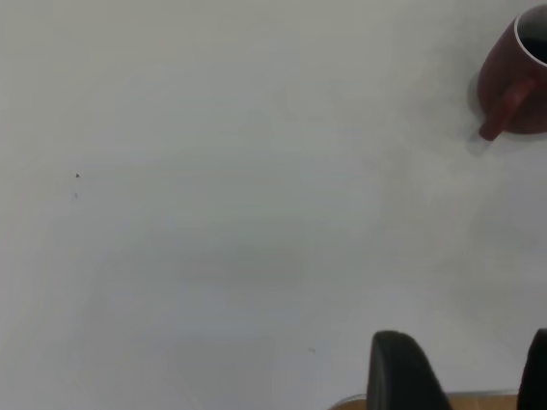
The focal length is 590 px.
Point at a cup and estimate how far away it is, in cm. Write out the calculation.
Pixel: (512, 83)
Endpoints: (511, 23), (511, 132)
Size in pixels = 132 − 23 = 109 px
True size ≈ 10.2 cm
Distance = focal length × true size / size in pixels = 590 × 10.2 / 109 = 55.2 cm
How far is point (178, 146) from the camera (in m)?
0.56
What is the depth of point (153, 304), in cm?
49.7
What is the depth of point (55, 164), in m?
0.56
